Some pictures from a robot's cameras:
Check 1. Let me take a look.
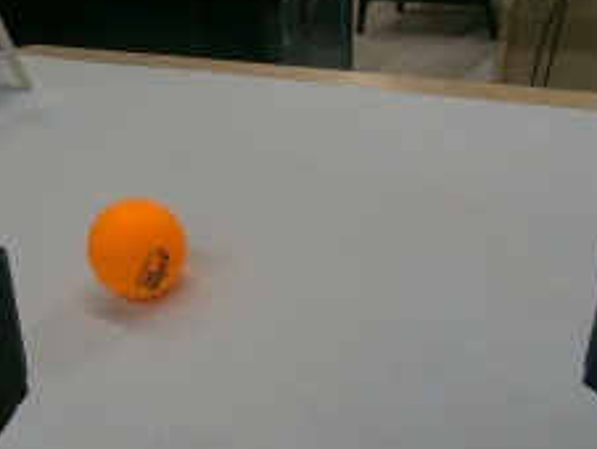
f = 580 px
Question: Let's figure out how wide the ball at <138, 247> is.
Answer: 3.8 cm

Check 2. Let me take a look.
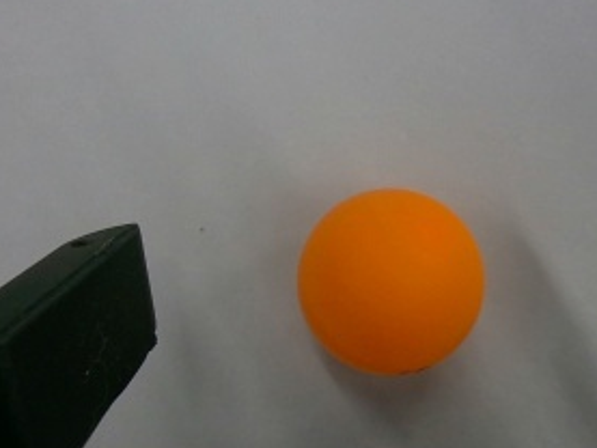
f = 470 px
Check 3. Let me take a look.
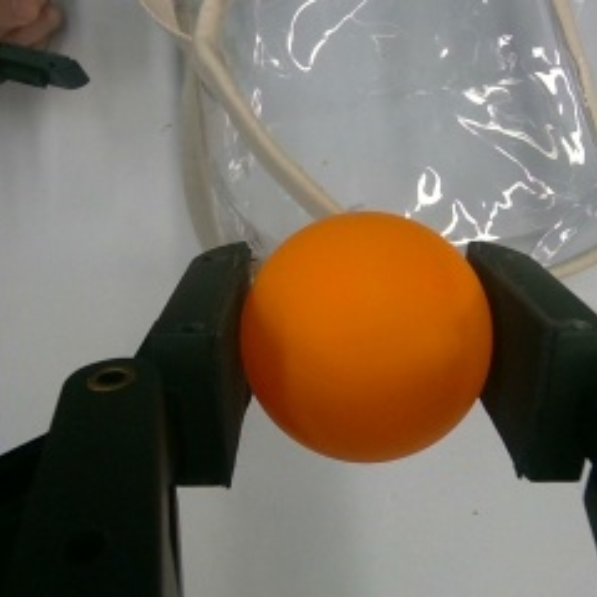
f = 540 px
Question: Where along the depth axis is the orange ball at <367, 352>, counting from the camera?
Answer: 8.5 cm

